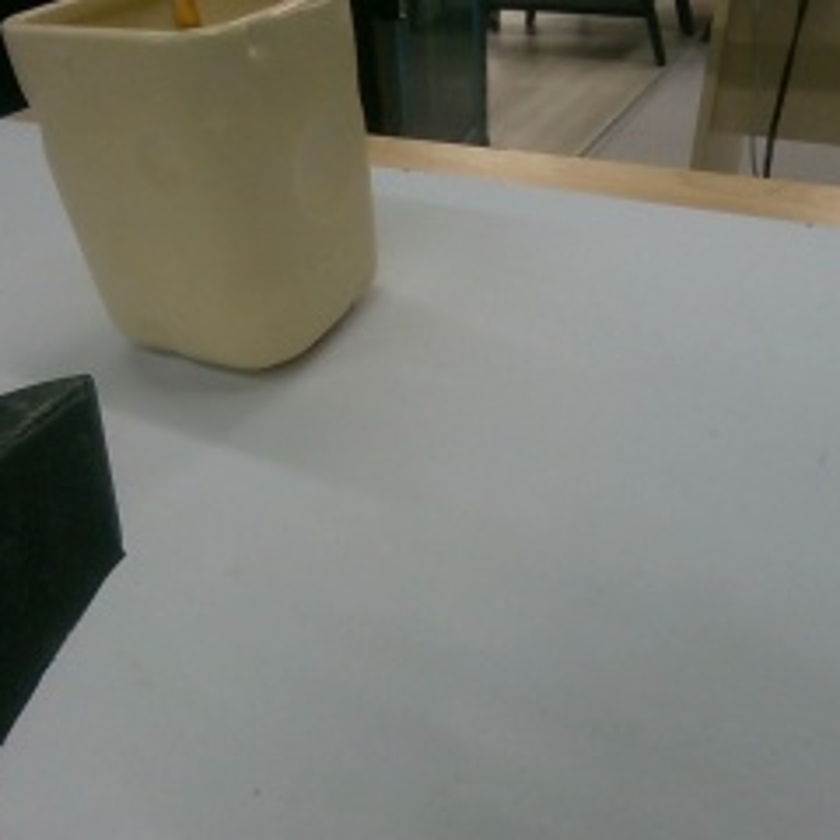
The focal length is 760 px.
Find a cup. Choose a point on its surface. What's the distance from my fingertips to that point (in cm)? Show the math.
Where the fingertips would meet: pixel (496, 463), depth ~ 11.2 cm
Cup: pixel (204, 124), depth ~ 20.6 cm
Ahead = object depth - fingertip depth = 20.6 - 11.2 = 9.4 cm
Right of the fingertips ~ -7.2 cm
Down from the fingertips ~ -8.7 cm
Straight-line distance = sqrt(ahead**2 + right**2 + down**2) = sqrt(9.4**2 + (-7.2)**2 + (-8.7)**2) = 14.7 cm
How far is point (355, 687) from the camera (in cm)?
16.9
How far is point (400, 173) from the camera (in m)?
0.41
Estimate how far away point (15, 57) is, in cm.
22.0
